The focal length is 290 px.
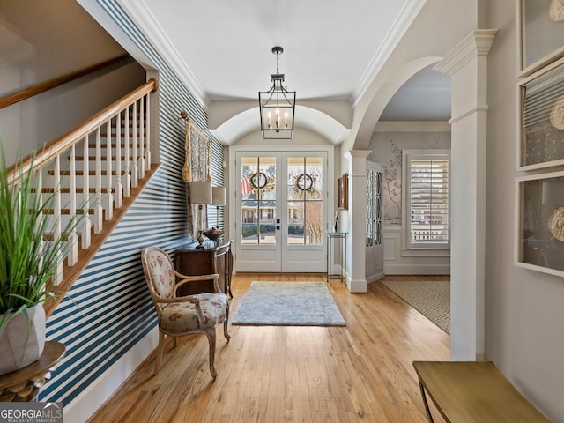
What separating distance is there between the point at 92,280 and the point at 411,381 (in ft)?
7.45

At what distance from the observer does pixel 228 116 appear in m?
4.29

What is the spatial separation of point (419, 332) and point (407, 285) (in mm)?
1805

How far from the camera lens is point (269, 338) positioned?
2787mm

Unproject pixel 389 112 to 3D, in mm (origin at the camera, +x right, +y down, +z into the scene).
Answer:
(1734, -1606, 4723)

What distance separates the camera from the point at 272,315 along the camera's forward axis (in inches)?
131

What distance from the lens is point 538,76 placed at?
1178 millimetres

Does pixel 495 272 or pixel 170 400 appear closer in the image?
pixel 495 272

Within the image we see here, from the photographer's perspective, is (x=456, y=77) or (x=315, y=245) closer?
(x=456, y=77)

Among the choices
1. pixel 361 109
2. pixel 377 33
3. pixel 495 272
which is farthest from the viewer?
pixel 361 109

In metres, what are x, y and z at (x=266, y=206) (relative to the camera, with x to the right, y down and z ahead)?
(-0.29, -0.09, 5.39)

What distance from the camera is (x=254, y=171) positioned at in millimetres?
5398

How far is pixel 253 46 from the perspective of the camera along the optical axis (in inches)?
110

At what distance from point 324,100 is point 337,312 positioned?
2884 millimetres

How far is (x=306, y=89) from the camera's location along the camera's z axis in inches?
149

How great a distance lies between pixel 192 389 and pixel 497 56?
8.76 feet

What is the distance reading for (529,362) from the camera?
50.1 inches

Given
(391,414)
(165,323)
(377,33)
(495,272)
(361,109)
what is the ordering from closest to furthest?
(495,272)
(391,414)
(165,323)
(377,33)
(361,109)

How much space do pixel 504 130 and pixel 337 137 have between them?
357 centimetres

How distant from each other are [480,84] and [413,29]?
3.46 ft

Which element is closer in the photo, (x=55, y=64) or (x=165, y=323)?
(x=165, y=323)

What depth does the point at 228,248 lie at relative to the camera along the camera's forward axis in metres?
3.90

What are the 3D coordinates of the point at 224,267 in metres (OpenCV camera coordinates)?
(-0.70, 0.68, 3.56)
